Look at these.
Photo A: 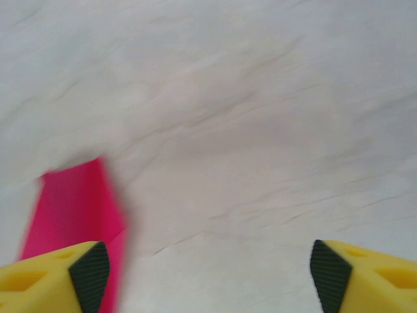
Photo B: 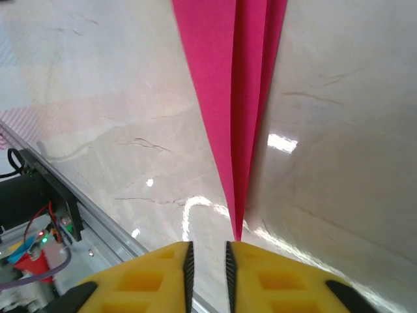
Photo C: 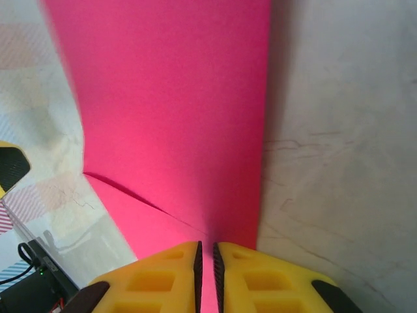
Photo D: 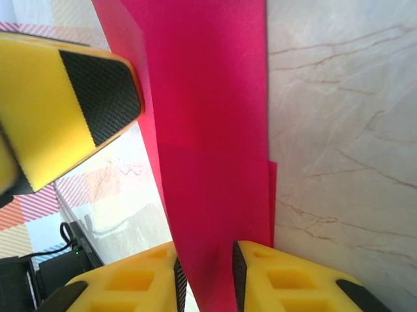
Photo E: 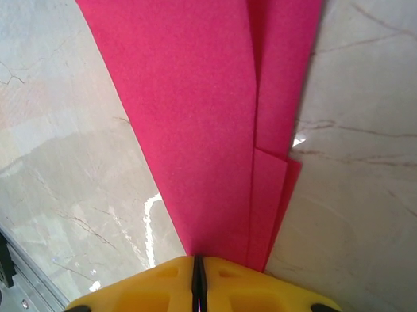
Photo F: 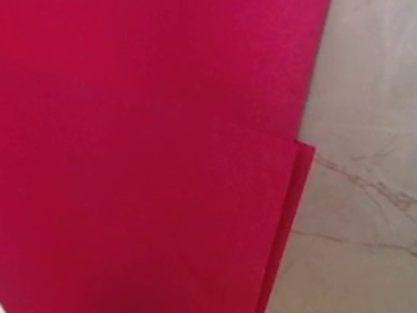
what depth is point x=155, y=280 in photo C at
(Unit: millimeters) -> 70 millimeters
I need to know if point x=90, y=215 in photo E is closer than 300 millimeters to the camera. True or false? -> true
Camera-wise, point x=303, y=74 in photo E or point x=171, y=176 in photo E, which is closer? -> point x=303, y=74 in photo E
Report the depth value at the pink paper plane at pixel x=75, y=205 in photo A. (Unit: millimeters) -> 274 millimeters
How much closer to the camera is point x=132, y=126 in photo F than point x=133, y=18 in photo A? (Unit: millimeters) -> 256 millimeters
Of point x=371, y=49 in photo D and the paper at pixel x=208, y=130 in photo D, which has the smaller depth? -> point x=371, y=49 in photo D
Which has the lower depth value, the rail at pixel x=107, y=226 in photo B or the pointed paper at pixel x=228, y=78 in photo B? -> the pointed paper
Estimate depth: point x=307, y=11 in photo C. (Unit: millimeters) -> 48 millimeters
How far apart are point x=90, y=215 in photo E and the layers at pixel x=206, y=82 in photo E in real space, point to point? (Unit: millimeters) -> 96 millimeters
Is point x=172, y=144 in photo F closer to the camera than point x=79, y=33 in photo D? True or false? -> true
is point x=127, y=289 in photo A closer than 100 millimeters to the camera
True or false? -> false
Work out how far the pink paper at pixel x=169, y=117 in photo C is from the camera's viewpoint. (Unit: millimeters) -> 83 millimeters
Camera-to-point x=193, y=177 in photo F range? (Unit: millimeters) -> 81 millimeters
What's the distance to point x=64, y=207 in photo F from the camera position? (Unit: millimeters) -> 77 millimeters
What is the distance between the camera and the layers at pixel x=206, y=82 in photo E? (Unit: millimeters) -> 65 millimeters
